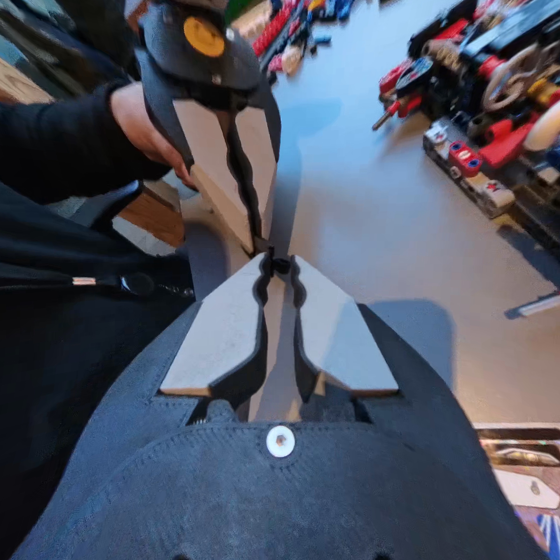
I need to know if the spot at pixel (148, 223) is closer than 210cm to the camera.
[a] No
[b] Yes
[b]
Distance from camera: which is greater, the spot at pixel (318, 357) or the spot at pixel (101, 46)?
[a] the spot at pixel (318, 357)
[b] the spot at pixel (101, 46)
[b]
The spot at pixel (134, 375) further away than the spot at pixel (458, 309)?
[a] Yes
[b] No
[b]
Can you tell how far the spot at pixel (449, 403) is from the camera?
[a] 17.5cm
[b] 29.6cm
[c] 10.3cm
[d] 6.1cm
[d]
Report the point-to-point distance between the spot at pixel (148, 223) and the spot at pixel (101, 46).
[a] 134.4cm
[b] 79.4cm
[b]
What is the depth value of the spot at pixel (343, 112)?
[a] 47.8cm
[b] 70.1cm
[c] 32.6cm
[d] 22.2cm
[d]
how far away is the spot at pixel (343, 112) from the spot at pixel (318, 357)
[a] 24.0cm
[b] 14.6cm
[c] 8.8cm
[a]
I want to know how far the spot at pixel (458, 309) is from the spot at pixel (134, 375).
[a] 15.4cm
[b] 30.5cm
[a]
